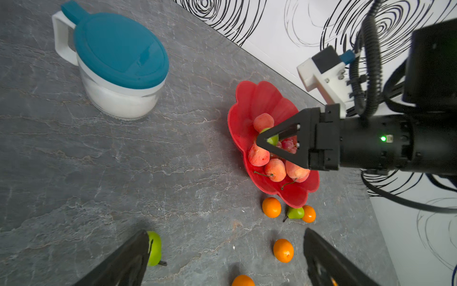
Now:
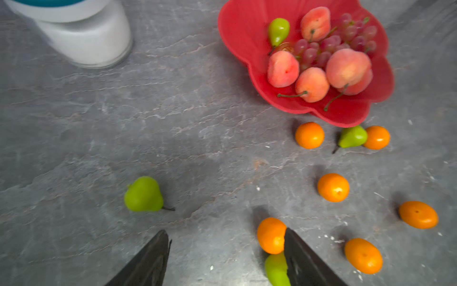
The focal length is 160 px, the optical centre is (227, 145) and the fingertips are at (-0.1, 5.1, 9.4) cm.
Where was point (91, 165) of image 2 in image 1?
[94, 212]
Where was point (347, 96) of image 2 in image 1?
[295, 183]
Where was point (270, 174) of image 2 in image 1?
[243, 235]
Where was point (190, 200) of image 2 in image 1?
[180, 255]
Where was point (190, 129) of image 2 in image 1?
[189, 188]
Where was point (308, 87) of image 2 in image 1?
[274, 172]
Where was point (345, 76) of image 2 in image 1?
[297, 173]
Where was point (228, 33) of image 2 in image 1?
[232, 125]
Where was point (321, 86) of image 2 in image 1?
[282, 174]
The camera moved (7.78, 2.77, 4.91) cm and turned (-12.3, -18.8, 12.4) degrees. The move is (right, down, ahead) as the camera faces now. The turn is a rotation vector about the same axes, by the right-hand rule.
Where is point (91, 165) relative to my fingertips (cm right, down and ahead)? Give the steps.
Match in image 1: (94, 212)
Lens distortion: small
With the camera's turn undone = (94, 212) rotated by (12.3, 18.8, -12.4) degrees = (181, 183)
Disparity in x = 181 - 91 = 90 px
Pixels from centre = 181 - 227 = -46 px
Depth = (focal length · move right - pixels from centre · move ahead) / disparity = (160 · 7.78 - (-46) · 4.91) / 90 = (1244.8 - (-225.86)) / 90 = 1470.66 / 90 = 16.3 cm
Right of the camera = (x - centre x) · depth / focal length = (91 - 227) · 16.3 / 160 = -13.9 cm
Down from the camera = (y - centre y) · depth / focal length = (165 - 145) · 16.3 / 160 = 2.0 cm
Offset = (right, down, depth) - fingertips = (-13.9, 2.0, 16.3) - (-0.1, 5.1, 9.4) = (-13.8, -3.1, 6.9) cm
Between the fingers? no
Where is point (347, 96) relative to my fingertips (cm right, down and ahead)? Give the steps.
Match in image 1: (295, 183)
Lens distortion: small, but non-square pixels can throw off triangulation
Depth ≈ 22.8 cm
Right of the camera ≈ 17.1 cm
Down from the camera ≈ -6.5 cm
Offset = (right, down, depth) - fingertips = (17.1, -6.5, 22.8) - (-0.1, 5.1, 9.4) = (17.2, -11.6, 13.4) cm
Between the fingers? no
